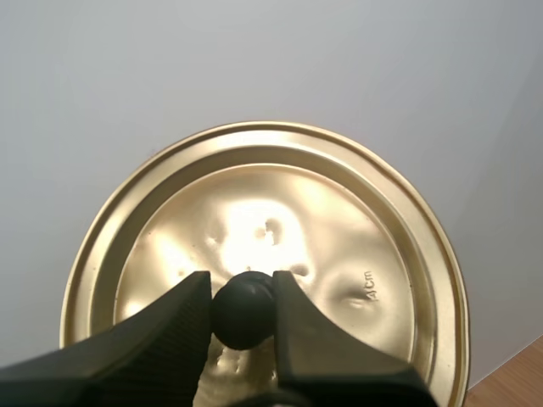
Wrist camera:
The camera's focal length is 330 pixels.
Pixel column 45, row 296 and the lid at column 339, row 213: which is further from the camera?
pixel column 45, row 296
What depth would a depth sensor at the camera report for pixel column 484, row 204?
roughly 45.1 cm
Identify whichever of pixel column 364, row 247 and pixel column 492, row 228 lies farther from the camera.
pixel column 492, row 228
